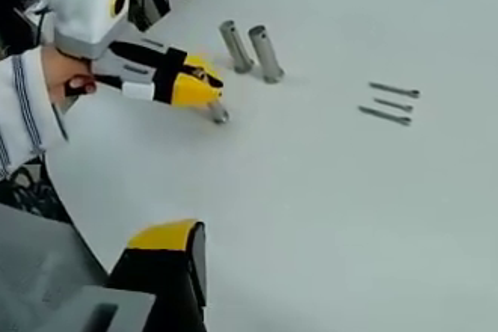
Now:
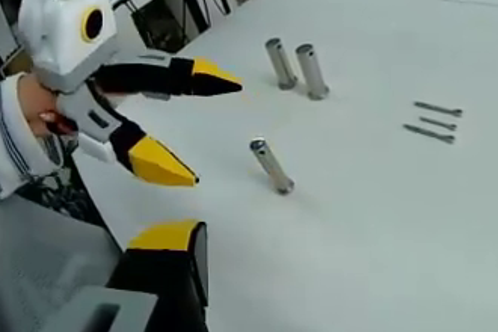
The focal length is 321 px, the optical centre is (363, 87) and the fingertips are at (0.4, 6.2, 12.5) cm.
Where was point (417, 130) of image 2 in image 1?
[372, 112]
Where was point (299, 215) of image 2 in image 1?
[258, 202]
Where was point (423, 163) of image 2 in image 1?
[378, 147]
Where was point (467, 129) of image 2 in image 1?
[423, 110]
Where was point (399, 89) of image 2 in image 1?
[356, 70]
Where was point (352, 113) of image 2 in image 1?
[308, 96]
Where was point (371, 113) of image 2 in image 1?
[328, 96]
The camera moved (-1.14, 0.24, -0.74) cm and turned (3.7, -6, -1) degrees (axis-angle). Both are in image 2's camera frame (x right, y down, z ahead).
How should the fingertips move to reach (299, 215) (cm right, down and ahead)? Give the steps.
In image 1: (258, 202)
Lens distortion: too large to triangulate
Depth by eye: about 25.7 cm
Right of the camera: about -5.5 cm
Down from the camera: about 11.0 cm
From the fingertips = (right, down, depth) - fingertips = (-5.5, 11.0, 25.7) - (0.4, 6.2, 12.5) = (-5.9, 4.8, 13.2) cm
Would the fingertips close on that exact spot? no
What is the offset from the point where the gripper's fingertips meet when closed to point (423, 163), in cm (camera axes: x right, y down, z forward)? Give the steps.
In image 1: (378, 147)
Lens distortion: small
Without the rotation = (378, 147) rotated by (-3.7, 6, 1) degrees = (411, 170)
Shift in x = 411 - 423 = -12 px
Pixels from centre = 411 - 363 = 48 px
Depth = (focal length * move right - pixels from centre * move ahead) / shift = (321 * (-1.14) - 48 * (-0.74)) / (-12) = (-365.94 - (-35.52)) / (-12) = -330.42 / (-12) = 27.5 cm
Right of the camera: about 5.3 cm
Down from the camera: about 6.8 cm
From the fingertips = (right, down, depth) - fingertips = (5.3, 6.8, 27.5) - (0.4, 6.2, 12.5) = (4.9, 0.6, 15.0) cm
Would the fingertips close on that exact spot? no
